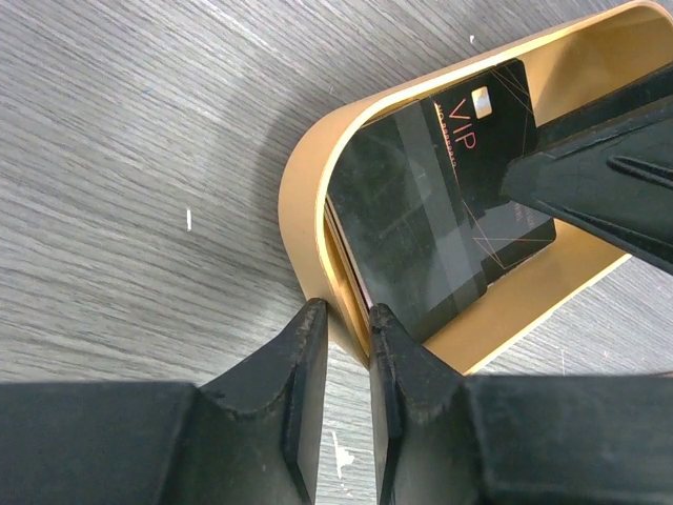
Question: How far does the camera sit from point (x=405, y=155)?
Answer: ~16.1 centimetres

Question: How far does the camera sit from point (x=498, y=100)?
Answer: ~18.4 centimetres

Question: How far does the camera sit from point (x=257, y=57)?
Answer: ~15.3 centimetres

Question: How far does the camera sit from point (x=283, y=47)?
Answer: ~15.6 centimetres

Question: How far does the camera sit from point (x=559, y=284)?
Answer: ~18.8 centimetres

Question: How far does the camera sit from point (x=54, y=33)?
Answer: ~12.8 centimetres

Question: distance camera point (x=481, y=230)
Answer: ~18.8 centimetres

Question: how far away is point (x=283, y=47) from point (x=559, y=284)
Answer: ~14.4 centimetres

